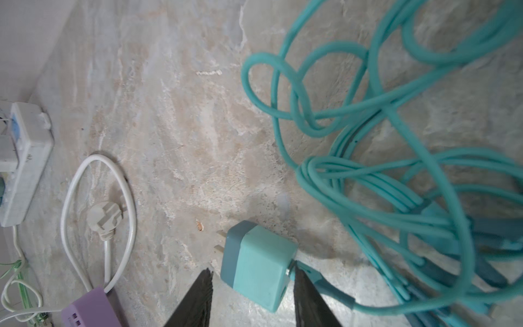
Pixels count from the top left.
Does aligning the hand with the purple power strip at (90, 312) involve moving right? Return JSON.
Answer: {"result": false}
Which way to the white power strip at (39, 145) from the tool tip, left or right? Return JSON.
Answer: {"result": "left"}
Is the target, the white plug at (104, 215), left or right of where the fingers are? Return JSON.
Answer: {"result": "left"}
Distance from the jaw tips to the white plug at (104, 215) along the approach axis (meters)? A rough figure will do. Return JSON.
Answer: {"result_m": 0.12}
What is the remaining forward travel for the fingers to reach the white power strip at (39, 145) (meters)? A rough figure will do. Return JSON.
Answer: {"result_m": 0.23}
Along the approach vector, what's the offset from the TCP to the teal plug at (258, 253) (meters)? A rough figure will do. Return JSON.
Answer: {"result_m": 0.02}
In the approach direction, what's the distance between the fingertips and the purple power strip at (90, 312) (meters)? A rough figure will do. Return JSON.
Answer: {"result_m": 0.08}
